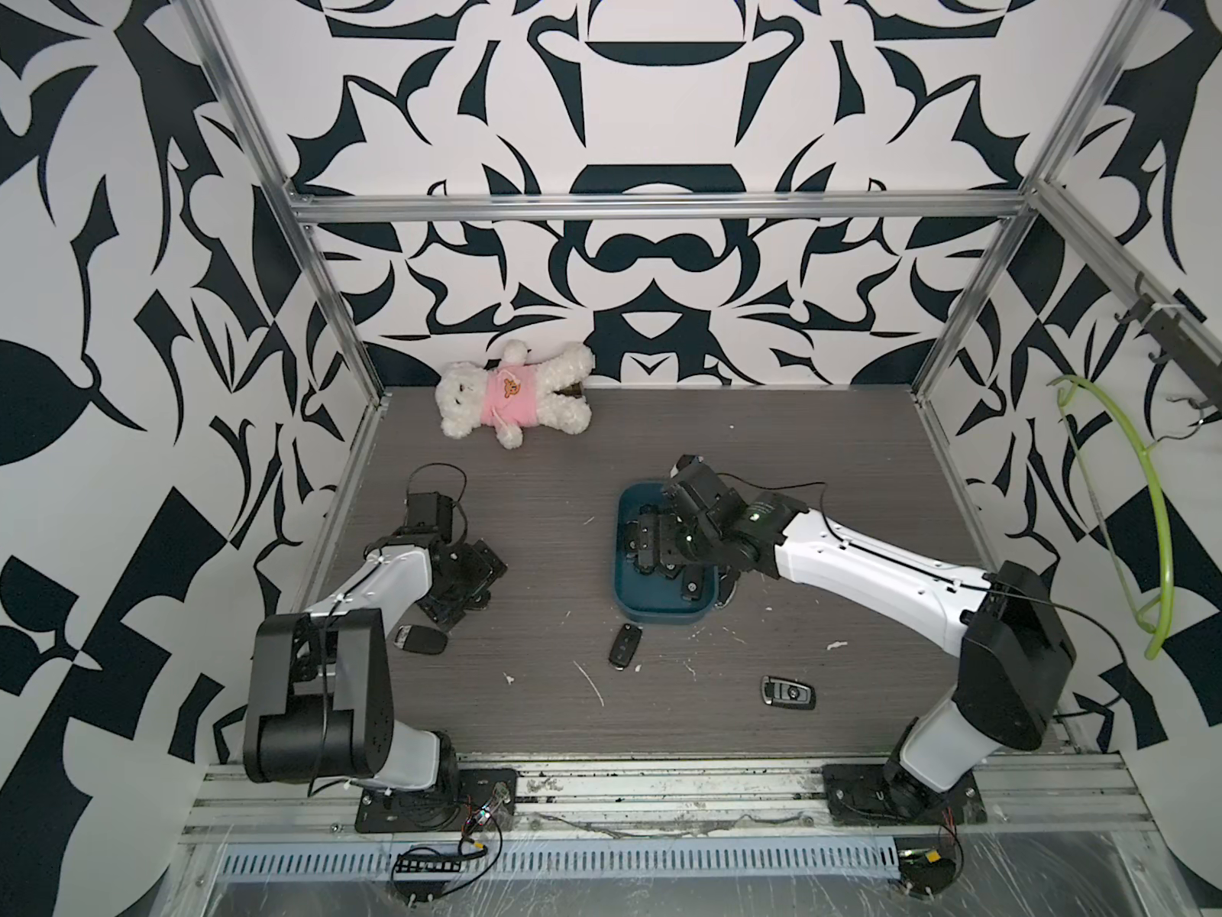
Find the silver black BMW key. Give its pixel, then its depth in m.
(785, 693), 0.828 m
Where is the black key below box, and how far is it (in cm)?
(625, 642), 87.3 cm
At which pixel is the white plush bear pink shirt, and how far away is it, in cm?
(510, 396), 110.2 cm
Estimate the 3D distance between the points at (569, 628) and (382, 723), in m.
0.46
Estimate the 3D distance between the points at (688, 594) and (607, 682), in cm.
18.3
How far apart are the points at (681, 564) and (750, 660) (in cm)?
24.0
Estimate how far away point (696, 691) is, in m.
0.85
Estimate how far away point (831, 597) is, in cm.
56.1
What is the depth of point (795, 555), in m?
0.56
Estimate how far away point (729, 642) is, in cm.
89.4
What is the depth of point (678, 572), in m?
0.95
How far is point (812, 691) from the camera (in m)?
0.83
